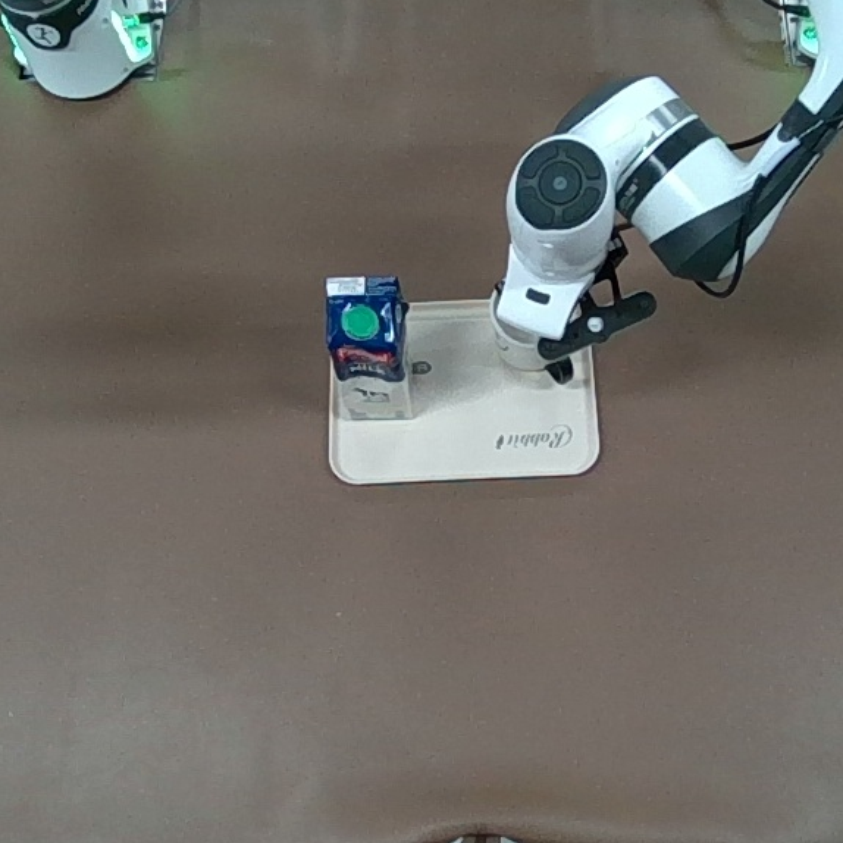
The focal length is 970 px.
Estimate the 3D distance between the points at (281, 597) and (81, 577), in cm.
22.3
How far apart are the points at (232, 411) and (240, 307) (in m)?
0.134
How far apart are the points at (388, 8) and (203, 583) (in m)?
0.797
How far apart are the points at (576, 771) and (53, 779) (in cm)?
53.4
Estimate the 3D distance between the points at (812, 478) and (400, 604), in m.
0.477
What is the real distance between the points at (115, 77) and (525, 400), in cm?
69.9
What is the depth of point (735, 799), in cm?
96.7
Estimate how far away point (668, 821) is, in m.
0.957
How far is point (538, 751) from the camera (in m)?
0.988
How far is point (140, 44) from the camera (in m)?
1.285
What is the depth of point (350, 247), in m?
1.202
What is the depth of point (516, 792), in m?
0.968
